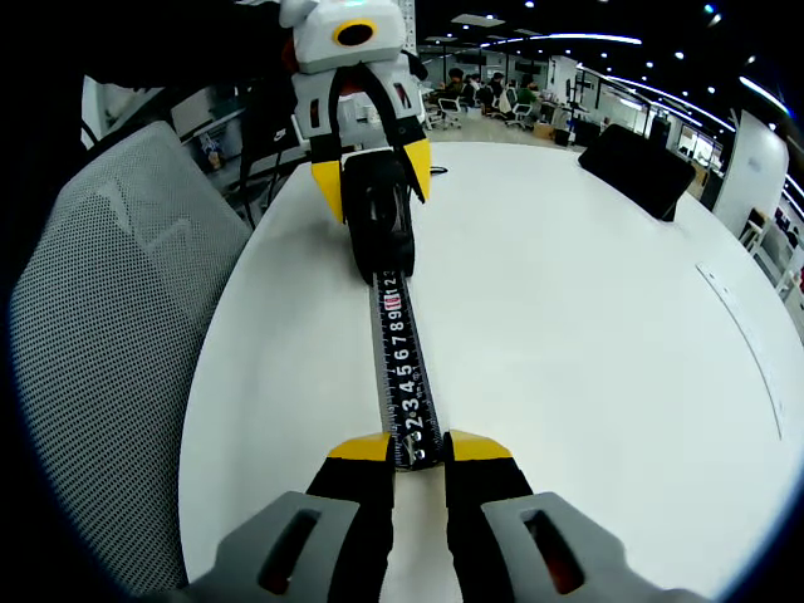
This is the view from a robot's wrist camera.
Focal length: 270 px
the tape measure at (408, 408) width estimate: 1 inch.
